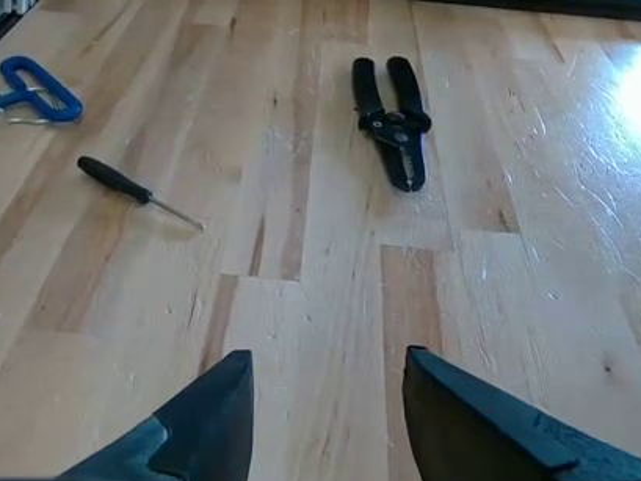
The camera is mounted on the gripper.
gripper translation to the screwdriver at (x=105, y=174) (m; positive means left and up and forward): +0.120, +0.010, +0.218
